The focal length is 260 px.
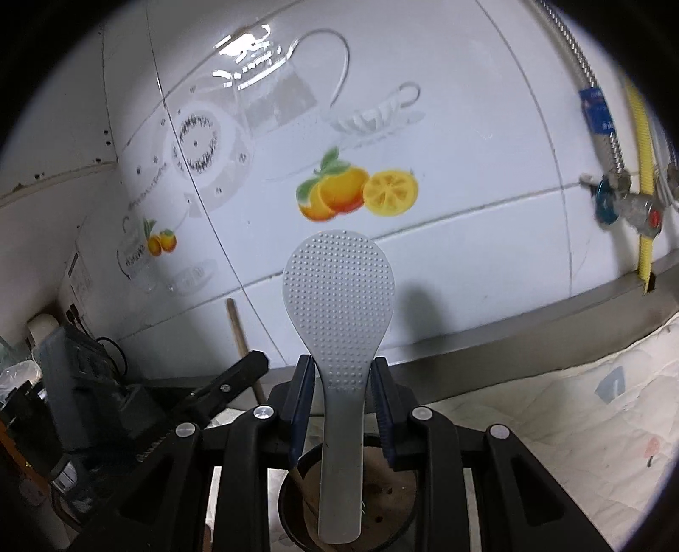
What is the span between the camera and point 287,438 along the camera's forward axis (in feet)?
0.23

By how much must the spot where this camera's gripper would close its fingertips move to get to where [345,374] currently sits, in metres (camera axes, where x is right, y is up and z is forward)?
(0.001, -0.002, -0.011)

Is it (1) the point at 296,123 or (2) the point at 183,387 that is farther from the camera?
(2) the point at 183,387

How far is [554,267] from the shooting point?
184 mm

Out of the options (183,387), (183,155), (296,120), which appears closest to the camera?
(296,120)

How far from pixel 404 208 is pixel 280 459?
0.627 ft

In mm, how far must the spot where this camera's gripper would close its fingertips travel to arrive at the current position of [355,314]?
27

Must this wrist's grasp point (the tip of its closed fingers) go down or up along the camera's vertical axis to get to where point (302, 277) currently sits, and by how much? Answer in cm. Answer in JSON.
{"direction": "up", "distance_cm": 4.5}

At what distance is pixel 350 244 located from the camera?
14.3 centimetres

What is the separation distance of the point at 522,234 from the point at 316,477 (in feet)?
0.87

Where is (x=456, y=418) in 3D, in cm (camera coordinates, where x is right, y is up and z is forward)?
(12.0, -13.1, 22.9)

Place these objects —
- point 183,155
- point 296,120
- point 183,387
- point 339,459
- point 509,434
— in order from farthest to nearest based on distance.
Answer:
point 183,387 → point 183,155 → point 296,120 → point 339,459 → point 509,434

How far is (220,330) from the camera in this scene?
30.8 cm

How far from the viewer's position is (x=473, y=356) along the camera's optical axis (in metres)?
0.21

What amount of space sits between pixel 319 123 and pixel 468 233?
0.15 meters

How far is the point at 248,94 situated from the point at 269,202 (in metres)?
0.11

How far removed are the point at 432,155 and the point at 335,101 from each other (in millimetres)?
89

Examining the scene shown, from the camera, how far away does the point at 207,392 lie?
0.13 meters

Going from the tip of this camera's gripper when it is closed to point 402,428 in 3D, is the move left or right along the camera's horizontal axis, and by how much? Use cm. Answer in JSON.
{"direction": "right", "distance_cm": 1.9}

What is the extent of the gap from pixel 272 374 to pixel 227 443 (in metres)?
0.25

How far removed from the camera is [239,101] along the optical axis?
178 mm

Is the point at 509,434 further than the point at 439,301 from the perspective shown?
No

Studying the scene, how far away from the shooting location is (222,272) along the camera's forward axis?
26.6cm

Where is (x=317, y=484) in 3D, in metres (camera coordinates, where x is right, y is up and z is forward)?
(-0.019, -0.153, 0.168)

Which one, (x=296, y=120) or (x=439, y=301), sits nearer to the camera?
(x=296, y=120)

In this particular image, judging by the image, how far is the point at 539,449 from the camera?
166mm

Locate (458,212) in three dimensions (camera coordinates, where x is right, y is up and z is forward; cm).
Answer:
(9.6, 6.5, 18.9)
